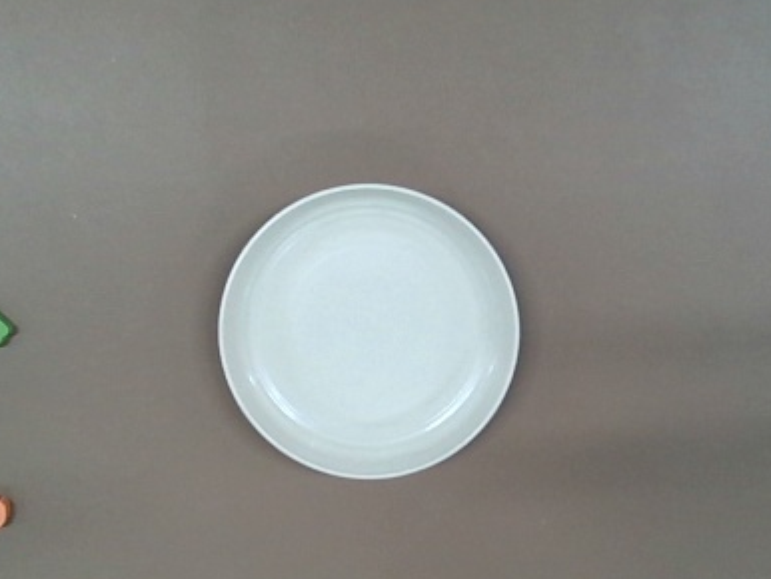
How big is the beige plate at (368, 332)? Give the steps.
Actual size ≈ 19.9 cm
Opposite edges: (218, 332), (520, 332)
Apparent size = 520 - 218 = 302 px
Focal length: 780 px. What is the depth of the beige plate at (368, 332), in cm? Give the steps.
Distance from the camera = focal length · actual size / apparent size = 780 · 19.9 / 302 = 51.4 cm
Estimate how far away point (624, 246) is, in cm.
52.1
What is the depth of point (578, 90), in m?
0.497
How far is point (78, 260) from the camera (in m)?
0.521
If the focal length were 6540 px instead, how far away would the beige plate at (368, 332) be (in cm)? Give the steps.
Distance from the camera = focal length · actual size / apparent size = 6540 · 19.9 / 302 = 430.9 cm
